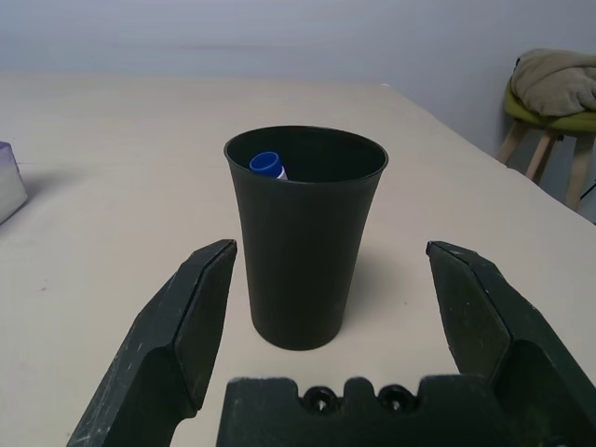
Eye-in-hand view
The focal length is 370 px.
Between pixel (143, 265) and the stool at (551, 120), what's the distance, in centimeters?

The distance is about 146.6 centimeters.

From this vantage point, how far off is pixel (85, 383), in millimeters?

196 millimeters, roughly.

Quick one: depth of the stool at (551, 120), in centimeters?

Around 126.6 centimeters.

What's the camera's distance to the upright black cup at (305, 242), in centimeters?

Roughly 17.6 centimeters from the viewpoint.

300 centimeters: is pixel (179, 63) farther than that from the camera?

No

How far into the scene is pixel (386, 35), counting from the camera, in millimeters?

It's about 1312 millimeters away.

